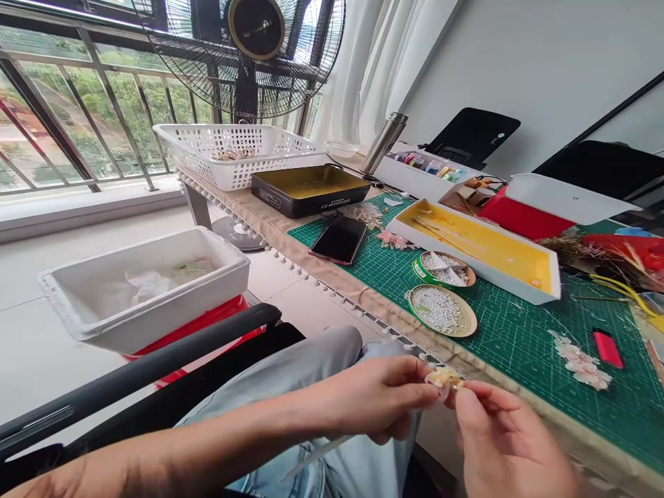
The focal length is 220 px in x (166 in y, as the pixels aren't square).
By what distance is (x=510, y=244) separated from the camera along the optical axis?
0.57 meters

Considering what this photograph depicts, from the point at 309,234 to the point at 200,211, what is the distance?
0.46 m

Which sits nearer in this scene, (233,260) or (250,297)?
(233,260)

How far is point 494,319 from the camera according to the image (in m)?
0.38

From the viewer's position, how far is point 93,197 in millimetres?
1151

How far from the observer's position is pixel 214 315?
0.51 m

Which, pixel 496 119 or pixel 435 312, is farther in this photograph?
pixel 496 119

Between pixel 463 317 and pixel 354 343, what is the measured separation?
258 mm

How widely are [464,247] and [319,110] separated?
76.38 inches

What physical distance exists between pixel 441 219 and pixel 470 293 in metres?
0.29

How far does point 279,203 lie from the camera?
42.6 cm

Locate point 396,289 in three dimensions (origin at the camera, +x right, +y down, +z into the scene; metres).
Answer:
(0.102, 0.086, 0.366)

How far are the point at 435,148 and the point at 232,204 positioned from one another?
2.10 m

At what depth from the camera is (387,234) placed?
0.46m

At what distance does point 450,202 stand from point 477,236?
225 millimetres

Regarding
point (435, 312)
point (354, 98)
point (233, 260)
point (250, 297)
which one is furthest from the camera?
point (354, 98)

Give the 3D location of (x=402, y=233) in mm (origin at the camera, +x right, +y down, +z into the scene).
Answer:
(147, -43, 488)

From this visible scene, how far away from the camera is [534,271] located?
0.52m

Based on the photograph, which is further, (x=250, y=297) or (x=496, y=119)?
(x=496, y=119)

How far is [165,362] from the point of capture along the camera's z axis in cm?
28.1

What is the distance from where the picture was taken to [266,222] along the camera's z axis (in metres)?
0.42

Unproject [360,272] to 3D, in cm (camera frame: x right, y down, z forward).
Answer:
(4.5, 5.2, 37.3)

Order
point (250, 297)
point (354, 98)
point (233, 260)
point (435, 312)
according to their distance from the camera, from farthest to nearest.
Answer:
point (354, 98) > point (250, 297) > point (233, 260) > point (435, 312)
